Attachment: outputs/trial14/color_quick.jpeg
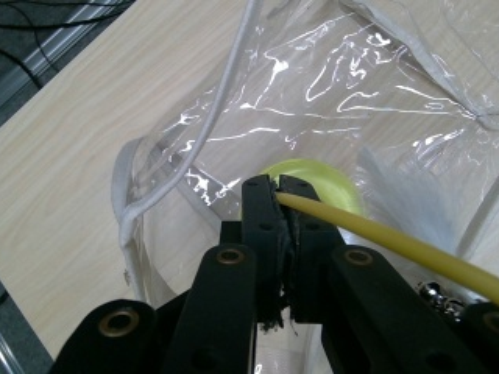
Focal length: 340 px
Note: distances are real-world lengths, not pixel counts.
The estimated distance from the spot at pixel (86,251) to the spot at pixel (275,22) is 29.5 centimetres.
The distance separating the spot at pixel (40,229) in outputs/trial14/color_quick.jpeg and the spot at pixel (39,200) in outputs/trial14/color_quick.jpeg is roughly 3.1 centimetres.
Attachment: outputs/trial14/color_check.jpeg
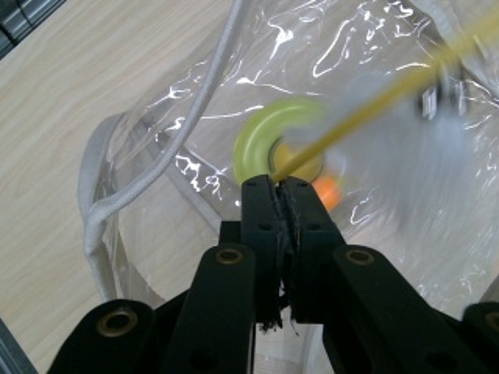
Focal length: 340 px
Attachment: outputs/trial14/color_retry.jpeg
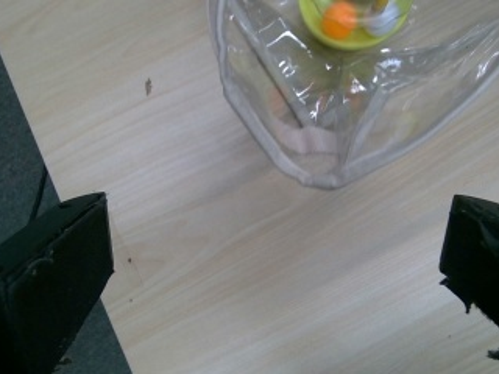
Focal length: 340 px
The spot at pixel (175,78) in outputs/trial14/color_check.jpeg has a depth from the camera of 29.6 centimetres.
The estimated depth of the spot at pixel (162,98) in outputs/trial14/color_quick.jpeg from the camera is 34.3 centimetres.
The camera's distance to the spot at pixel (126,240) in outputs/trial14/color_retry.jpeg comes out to 28.1 centimetres.
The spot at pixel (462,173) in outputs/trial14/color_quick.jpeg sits 30.2 centimetres from the camera.
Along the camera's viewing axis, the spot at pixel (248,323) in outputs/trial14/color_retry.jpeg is 26.7 centimetres out.
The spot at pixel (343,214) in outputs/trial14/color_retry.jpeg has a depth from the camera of 27.8 centimetres.
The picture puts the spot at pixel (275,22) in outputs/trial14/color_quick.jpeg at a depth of 33.0 centimetres.
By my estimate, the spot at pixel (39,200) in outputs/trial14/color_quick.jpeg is 35.0 centimetres from the camera.
